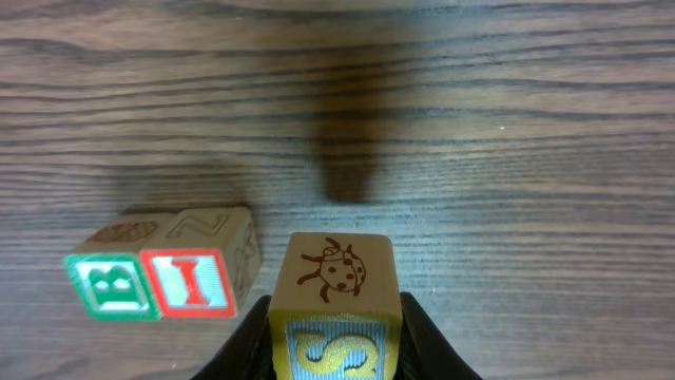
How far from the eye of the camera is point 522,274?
0.456 ft

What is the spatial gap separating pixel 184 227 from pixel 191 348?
0.283 ft

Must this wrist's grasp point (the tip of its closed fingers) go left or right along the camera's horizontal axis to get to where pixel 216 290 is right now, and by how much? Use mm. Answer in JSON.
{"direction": "left", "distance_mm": 41}

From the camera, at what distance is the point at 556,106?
112 mm

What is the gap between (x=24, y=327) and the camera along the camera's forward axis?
0.181 metres

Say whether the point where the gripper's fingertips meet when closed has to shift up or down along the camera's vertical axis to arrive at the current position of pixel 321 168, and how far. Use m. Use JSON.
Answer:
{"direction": "up", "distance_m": 0.042}

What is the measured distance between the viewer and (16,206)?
149mm

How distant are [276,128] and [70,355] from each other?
0.593 ft

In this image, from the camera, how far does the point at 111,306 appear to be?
0.125 meters

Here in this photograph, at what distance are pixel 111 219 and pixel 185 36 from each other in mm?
86

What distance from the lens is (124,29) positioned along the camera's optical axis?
11.4cm

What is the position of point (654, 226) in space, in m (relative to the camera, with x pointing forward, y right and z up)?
(0.126, 0.119, -0.014)

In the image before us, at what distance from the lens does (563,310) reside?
0.474 feet

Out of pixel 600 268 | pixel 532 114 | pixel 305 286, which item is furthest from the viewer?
pixel 600 268

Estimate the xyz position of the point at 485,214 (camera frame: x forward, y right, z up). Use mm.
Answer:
(130, 58, -10)

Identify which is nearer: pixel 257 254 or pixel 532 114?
pixel 532 114

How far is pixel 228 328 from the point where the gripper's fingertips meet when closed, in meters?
0.095

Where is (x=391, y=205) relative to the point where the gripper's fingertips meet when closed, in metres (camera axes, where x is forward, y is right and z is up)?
(0.037, 0.022, 0.028)

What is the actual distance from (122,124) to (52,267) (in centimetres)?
8.9

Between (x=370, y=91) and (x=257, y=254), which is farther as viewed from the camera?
(x=257, y=254)

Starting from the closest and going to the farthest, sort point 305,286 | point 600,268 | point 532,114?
point 305,286 < point 532,114 < point 600,268

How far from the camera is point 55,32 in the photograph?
11.7 centimetres

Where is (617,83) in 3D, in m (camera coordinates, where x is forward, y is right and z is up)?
(0.107, 0.090, 0.033)

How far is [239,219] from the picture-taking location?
131mm

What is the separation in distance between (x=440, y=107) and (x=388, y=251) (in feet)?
0.173

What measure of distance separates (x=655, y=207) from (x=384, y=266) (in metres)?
0.108

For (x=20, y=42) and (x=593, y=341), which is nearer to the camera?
(x=20, y=42)
